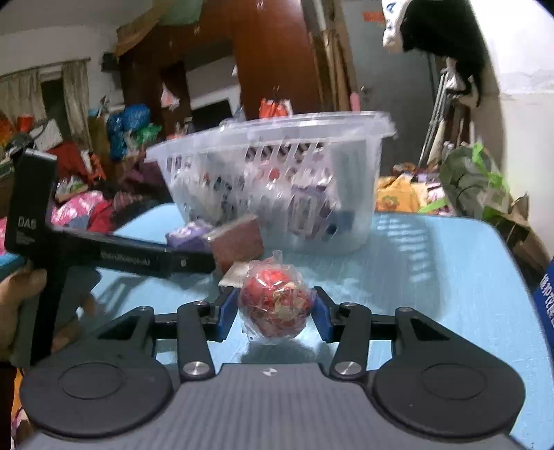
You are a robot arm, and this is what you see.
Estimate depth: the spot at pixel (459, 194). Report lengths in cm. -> Maybe 75.3 centimetres.
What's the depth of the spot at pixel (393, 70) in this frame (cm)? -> Maybe 195.7 centimetres.
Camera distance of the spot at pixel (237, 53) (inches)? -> The depth is 84.8 inches.
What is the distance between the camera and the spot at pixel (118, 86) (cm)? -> Its depth is about 290.7 centimetres.
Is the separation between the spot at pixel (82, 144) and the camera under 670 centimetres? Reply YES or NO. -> YES.
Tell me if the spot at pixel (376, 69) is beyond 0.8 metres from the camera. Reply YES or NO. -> YES.
